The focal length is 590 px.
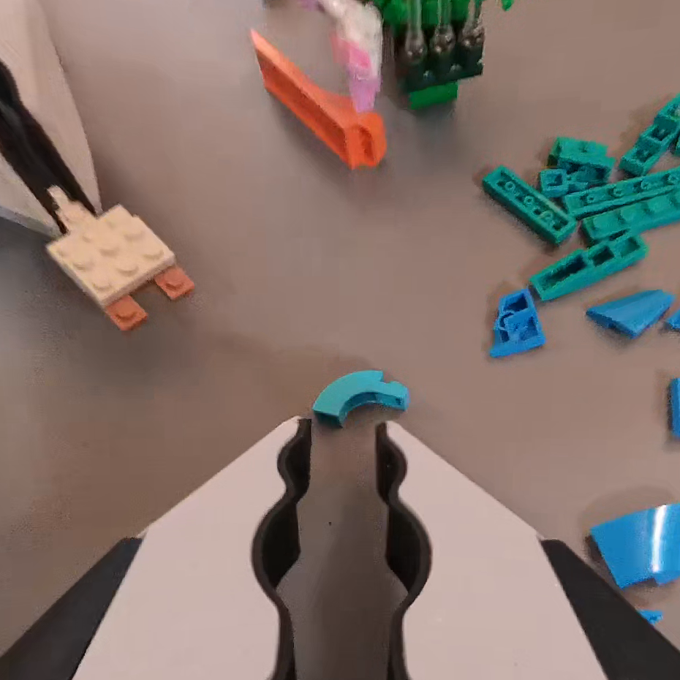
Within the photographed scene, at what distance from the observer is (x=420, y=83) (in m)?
0.20

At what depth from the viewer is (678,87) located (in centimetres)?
21.3

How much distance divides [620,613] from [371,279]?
0.441 ft

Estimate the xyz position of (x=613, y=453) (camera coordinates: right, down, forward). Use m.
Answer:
(0.073, 0.031, 0.151)

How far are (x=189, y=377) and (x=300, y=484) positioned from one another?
90 millimetres

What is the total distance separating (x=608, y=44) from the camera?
0.23 meters

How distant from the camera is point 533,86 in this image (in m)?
0.22

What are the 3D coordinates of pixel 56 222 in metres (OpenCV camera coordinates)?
(-0.076, -0.028, 0.171)

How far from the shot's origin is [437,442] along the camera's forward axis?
161 millimetres

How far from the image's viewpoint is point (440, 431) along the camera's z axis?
0.16 metres

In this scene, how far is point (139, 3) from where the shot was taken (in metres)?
0.29

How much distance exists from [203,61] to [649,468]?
0.22m

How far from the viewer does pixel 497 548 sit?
3.47 inches

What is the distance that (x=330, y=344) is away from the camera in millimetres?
184

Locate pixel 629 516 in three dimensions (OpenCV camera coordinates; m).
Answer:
(0.071, 0.044, 0.137)
